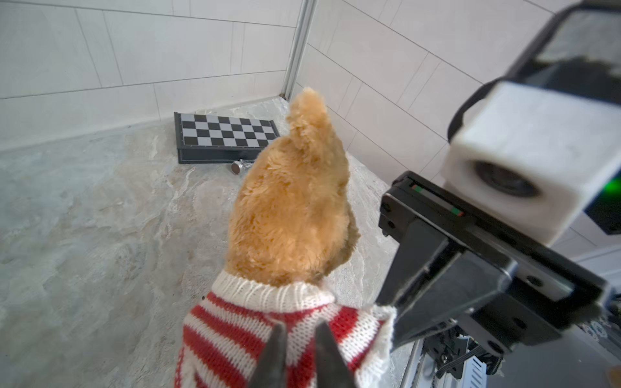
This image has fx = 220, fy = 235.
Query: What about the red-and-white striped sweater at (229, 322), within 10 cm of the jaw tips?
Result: Yes.
